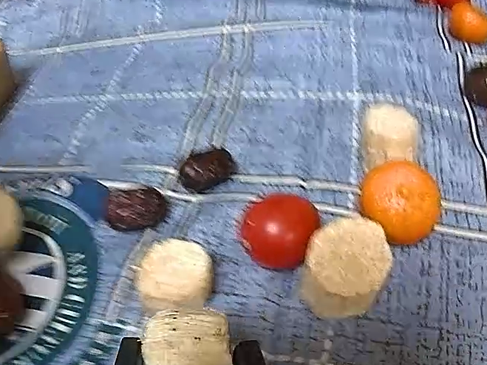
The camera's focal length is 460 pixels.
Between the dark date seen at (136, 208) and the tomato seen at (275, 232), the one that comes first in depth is the tomato.
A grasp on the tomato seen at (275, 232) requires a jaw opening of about 26 mm.
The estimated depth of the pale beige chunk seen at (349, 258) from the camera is 149 mm.
